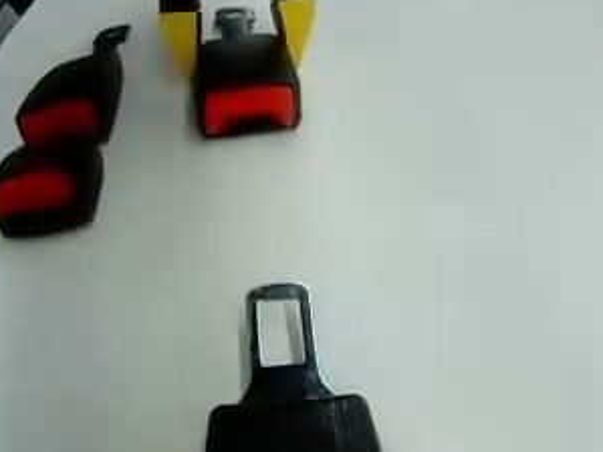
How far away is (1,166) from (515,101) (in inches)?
12.17

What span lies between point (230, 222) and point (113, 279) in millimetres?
56

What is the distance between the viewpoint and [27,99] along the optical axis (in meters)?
0.193

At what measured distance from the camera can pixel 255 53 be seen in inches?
8.44

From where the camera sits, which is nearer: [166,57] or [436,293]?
[436,293]

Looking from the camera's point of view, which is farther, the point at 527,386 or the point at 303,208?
the point at 303,208

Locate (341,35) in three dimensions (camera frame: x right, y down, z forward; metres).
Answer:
(0.031, -0.144, 0.298)

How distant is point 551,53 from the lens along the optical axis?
0.319 meters

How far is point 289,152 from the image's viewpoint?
0.216 m

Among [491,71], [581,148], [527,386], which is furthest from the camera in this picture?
[491,71]

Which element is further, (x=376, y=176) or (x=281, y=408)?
(x=376, y=176)

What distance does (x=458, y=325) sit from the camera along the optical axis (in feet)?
0.519

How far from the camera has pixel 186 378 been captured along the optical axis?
0.140m

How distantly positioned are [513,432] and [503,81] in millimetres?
246

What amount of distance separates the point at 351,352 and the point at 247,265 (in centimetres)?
5.5

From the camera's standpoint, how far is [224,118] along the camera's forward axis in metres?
0.204

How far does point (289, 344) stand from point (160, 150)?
0.428ft

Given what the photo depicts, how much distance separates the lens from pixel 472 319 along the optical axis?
0.160m

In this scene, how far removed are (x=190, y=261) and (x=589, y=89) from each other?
348 mm

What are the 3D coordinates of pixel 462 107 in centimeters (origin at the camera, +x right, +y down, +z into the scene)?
(10.2, -7.8, 25.4)

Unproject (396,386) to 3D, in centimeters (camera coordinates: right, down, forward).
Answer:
(3.4, 5.6, 14.2)

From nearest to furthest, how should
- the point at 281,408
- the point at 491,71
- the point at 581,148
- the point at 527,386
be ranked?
the point at 281,408 → the point at 527,386 → the point at 581,148 → the point at 491,71

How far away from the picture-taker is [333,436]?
11.3 centimetres
